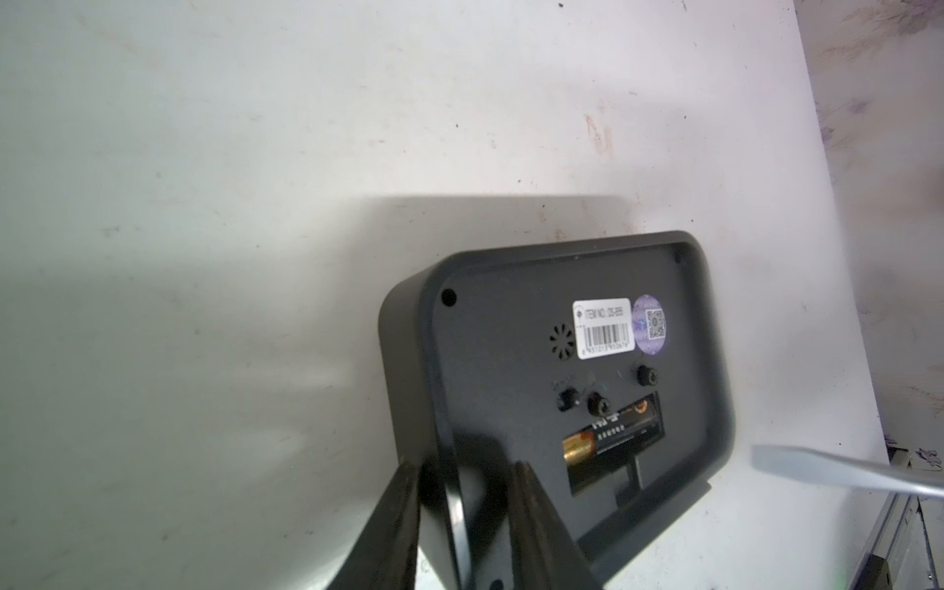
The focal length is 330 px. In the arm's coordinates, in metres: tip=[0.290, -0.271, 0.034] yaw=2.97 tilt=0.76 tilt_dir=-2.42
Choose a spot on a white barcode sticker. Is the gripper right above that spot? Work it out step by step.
White barcode sticker: pixel (601, 316)
Spot straight below the gripper: (466, 477)
Offset right in the image ≈ 0.055 m
Offset up in the image ≈ 0.043 m
Image right, in the arm's axes = (cos(yaw), sin(yaw)) = (cos(2.97), sin(2.97)) = (-0.985, 0.171)
Image up, in the arm's axes = (-sin(yaw), cos(yaw)) = (-0.171, -0.985)
Move = offset right × image right + offset up × image up = 0.055 × (-0.985, 0.171) + 0.043 × (-0.171, -0.985) = (-0.062, -0.033) m
Goal = tip + move = (0.290, -0.271) + (-0.062, -0.033) = (0.228, -0.304) m
Length of the move = √((-0.062)² + (-0.033)²) = 0.070 m
Lined up (within 0.02 m)? 0.070 ≥ 0.02, so no
